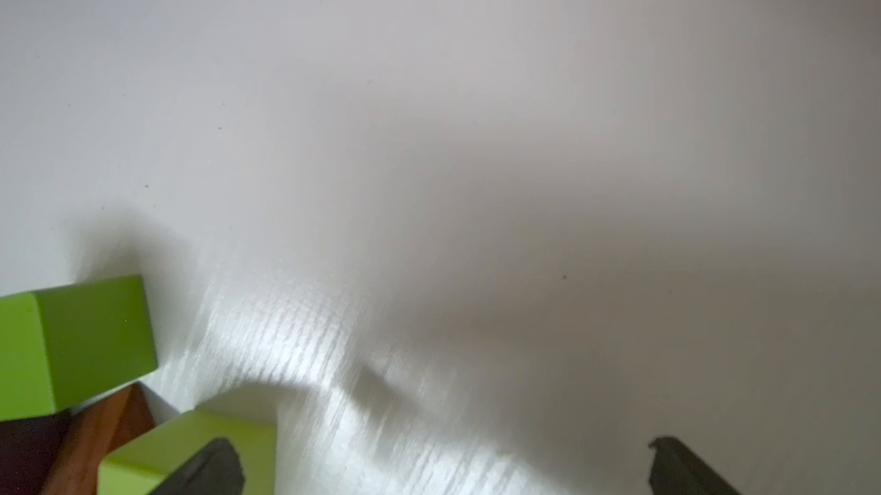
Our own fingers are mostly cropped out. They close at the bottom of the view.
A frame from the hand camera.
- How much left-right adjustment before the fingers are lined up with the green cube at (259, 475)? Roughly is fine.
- 5 cm to the left
